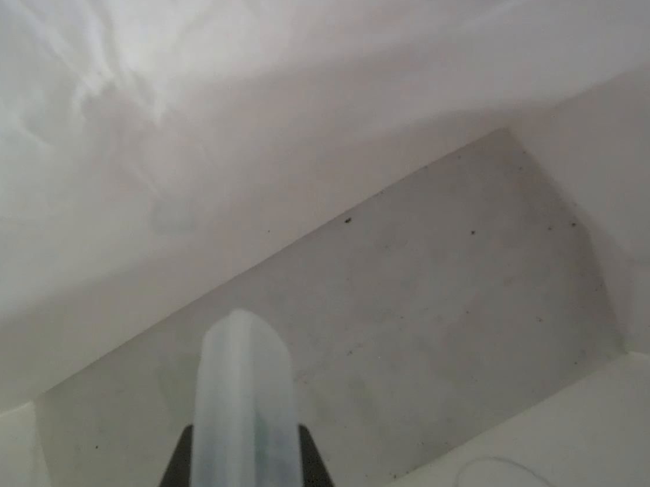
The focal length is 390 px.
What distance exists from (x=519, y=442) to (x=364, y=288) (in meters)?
0.10

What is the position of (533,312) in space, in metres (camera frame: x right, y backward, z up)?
(0.102, -0.226, -0.032)

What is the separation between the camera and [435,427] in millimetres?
218

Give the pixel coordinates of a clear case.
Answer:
(239, 370)

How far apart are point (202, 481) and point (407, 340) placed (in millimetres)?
159

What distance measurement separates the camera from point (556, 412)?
222 millimetres

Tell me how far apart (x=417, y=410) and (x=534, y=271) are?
0.292 ft

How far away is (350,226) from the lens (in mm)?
213

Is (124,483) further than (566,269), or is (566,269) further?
(566,269)

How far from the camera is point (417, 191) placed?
0.22 meters

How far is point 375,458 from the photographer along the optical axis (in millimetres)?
212

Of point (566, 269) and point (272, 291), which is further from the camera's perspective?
point (566, 269)

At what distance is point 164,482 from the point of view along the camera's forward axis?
7.3 cm

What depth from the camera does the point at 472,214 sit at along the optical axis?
0.730 ft

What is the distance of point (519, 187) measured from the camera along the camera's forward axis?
0.23 m

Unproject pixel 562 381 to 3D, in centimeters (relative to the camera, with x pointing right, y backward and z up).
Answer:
(11.4, -22.7, -6.3)
